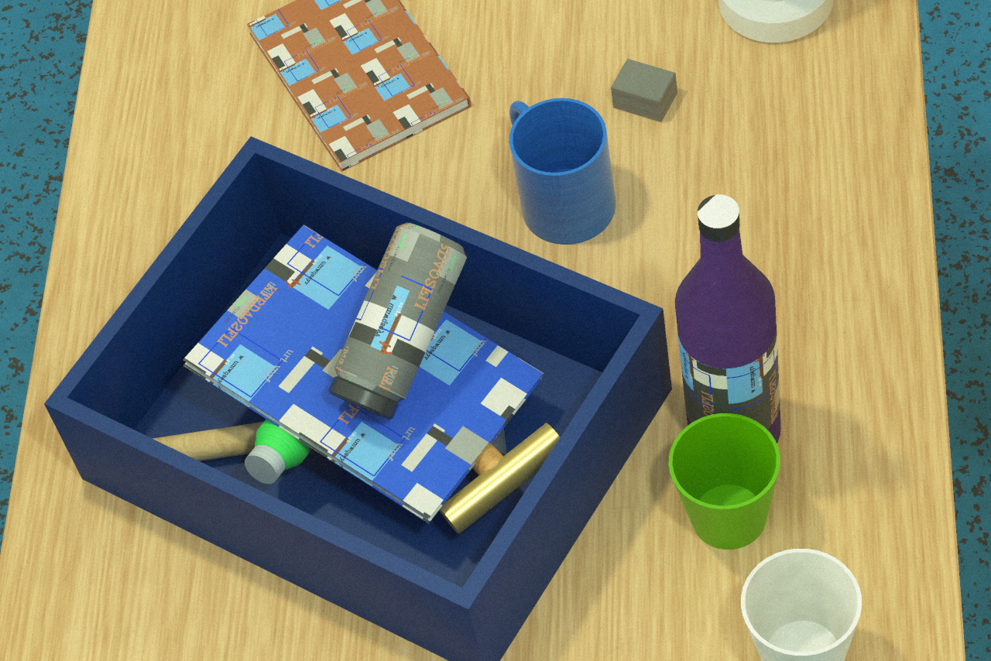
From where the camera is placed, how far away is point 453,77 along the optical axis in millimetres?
2270

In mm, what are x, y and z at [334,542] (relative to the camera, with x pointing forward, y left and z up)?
(1891, 122, -161)

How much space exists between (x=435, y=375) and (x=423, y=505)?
0.390 feet

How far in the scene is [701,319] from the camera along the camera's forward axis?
1.867 metres

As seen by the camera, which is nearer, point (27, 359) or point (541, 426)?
point (541, 426)

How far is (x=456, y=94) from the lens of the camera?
2.258m

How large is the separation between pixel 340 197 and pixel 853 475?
0.484m

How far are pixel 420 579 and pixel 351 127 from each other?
1.771ft

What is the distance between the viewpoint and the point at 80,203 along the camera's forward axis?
7.407 feet

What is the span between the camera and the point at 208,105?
2304 mm

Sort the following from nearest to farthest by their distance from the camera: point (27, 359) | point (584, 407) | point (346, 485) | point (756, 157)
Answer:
point (584, 407) → point (346, 485) → point (756, 157) → point (27, 359)

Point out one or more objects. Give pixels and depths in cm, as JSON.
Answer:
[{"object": "bottle", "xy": [728, 326], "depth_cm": 186.3}]

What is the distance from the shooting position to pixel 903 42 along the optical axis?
7.378 feet

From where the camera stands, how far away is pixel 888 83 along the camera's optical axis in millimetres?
2224

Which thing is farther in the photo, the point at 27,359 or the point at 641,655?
the point at 27,359

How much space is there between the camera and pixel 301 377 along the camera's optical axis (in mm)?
2010

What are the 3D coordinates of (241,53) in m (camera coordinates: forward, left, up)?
(2.335, 0.237, 0.259)

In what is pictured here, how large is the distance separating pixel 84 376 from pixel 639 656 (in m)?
0.498
